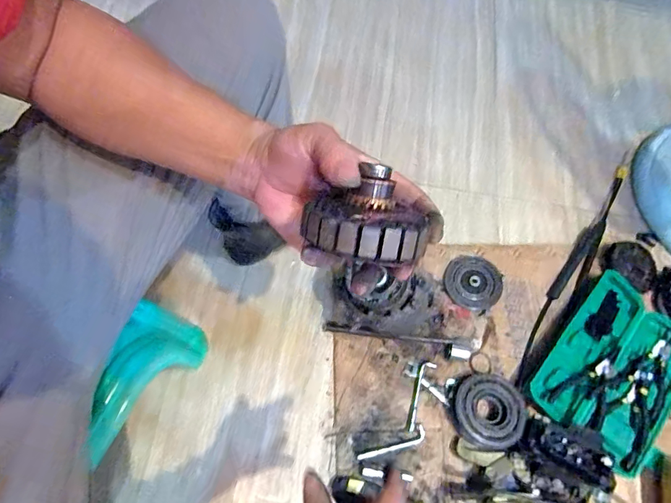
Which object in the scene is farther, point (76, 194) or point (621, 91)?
point (621, 91)

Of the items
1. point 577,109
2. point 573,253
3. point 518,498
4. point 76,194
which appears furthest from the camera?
point 577,109

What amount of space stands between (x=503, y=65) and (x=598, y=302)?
2.055ft

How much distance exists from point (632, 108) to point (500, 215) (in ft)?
1.560

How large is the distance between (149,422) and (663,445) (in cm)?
84.5

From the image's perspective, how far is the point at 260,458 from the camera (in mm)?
710

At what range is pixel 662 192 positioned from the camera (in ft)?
3.227

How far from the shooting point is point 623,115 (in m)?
1.076

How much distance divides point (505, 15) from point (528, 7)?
0.061 metres

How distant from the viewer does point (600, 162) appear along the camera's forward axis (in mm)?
1032

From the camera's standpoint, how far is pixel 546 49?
109.6 centimetres

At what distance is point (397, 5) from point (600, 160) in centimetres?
64.6

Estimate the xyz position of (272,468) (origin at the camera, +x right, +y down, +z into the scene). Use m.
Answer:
(-0.101, 0.344, 0.704)

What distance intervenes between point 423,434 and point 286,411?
226 millimetres

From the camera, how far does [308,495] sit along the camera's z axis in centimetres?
34.4

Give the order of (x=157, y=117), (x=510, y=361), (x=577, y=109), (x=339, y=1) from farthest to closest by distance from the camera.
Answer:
(x=339, y=1), (x=577, y=109), (x=510, y=361), (x=157, y=117)

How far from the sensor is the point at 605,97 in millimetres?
1087

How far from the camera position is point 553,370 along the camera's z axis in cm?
77.5

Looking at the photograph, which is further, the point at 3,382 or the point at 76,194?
the point at 76,194

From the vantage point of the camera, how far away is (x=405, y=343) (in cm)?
79.5

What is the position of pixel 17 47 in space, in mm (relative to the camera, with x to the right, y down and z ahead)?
(-238, -152, 324)

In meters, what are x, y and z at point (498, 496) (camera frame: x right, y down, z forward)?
(0.230, 0.349, 0.645)

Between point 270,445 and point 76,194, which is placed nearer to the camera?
point 76,194
